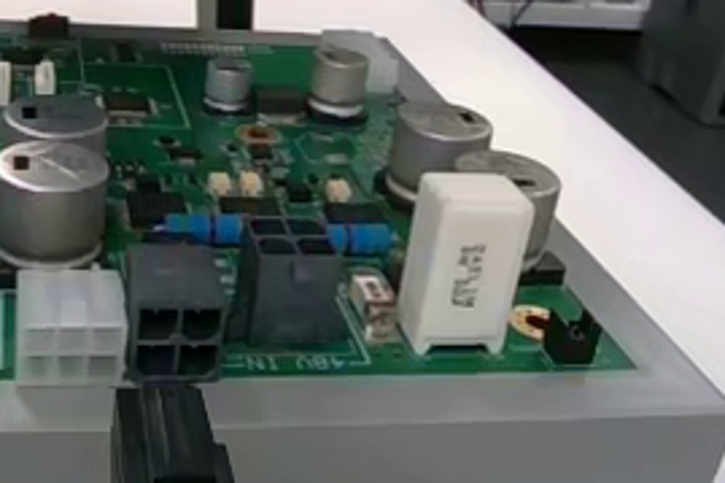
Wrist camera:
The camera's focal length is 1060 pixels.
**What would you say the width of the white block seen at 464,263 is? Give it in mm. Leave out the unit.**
16

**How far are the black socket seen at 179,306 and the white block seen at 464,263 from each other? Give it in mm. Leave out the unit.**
40

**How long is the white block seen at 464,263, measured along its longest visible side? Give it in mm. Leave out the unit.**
25

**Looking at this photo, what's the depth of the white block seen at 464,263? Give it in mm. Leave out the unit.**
144

